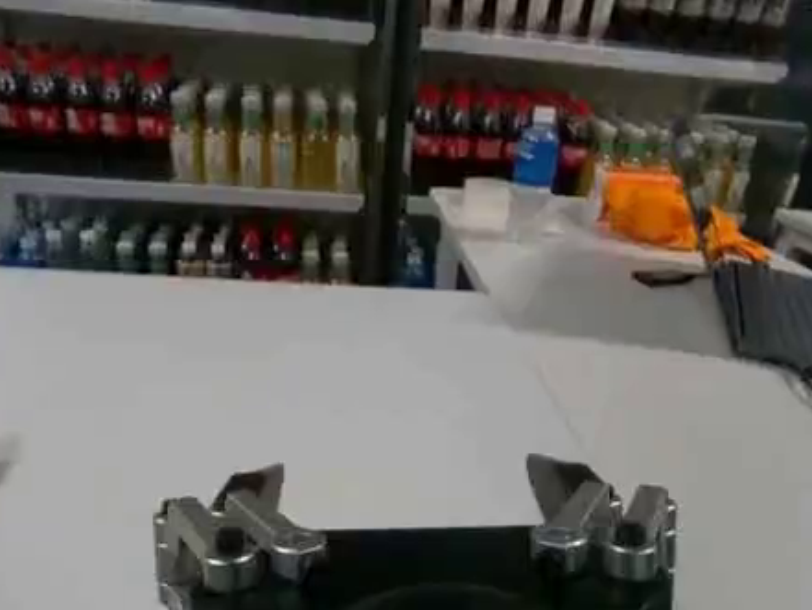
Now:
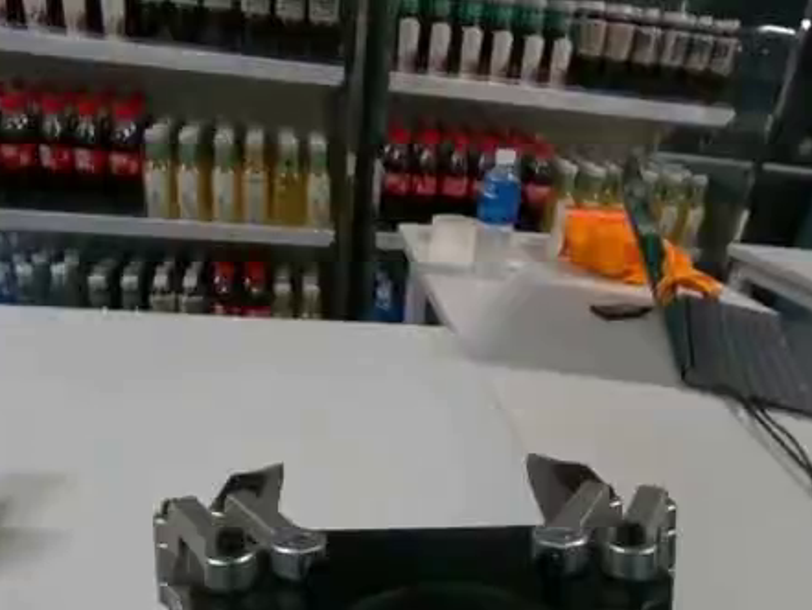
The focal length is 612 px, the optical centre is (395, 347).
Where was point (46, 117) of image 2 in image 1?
[73, 80]
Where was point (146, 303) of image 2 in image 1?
[174, 269]
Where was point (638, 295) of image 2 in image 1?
[684, 261]
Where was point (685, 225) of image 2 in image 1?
[730, 189]
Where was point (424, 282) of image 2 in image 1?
[456, 248]
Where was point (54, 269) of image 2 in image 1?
[83, 236]
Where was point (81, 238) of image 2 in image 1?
[110, 204]
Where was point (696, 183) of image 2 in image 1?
[743, 145]
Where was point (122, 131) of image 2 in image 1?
[148, 94]
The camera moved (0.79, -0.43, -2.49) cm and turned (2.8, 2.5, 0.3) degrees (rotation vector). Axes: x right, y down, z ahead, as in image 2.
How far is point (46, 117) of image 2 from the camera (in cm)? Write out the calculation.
In image 1: (73, 80)
Lens distortion: small
Corrected for the turn = (73, 80) rotated by (-2.8, -2.5, -0.3) degrees = (44, 111)
Parallax in y = 111 − 117 = -6 px, too small to triangulate
Depth ≈ 130.0 cm
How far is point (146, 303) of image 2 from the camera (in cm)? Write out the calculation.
In image 1: (174, 269)
Lens distortion: small
Corrected for the turn = (174, 269) rotated by (-2.8, -2.5, -0.3) degrees = (144, 299)
Parallax in y = 299 − 303 = -4 px, too small to triangulate
Depth ≈ 148.5 cm
